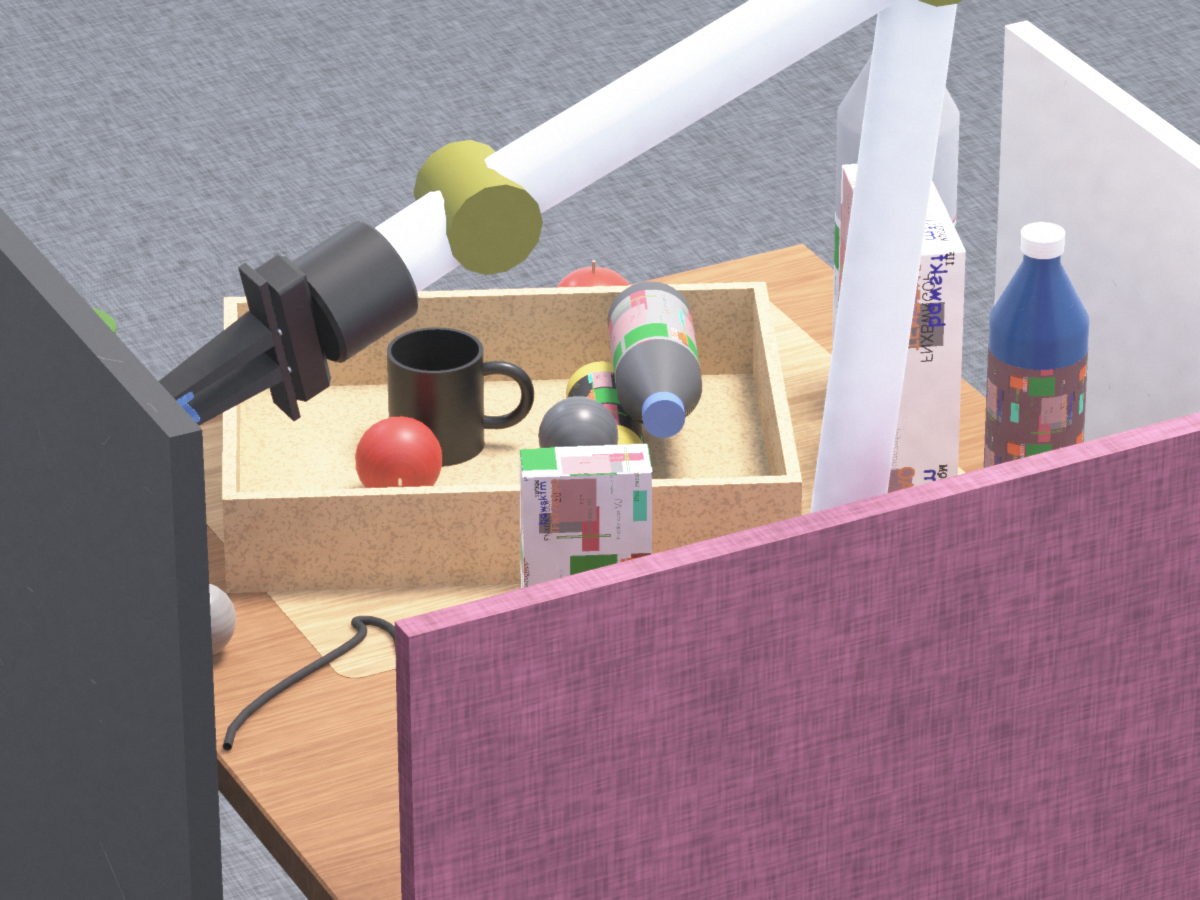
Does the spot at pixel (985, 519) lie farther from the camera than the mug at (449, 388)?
no
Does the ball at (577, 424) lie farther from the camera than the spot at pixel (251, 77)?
no
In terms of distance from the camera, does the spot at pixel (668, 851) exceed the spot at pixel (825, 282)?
no
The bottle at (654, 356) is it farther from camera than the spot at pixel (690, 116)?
yes
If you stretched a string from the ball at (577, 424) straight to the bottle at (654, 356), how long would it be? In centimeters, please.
9
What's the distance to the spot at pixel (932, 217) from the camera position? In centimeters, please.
371
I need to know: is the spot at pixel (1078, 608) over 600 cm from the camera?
no
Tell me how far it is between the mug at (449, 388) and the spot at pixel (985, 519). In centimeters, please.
64
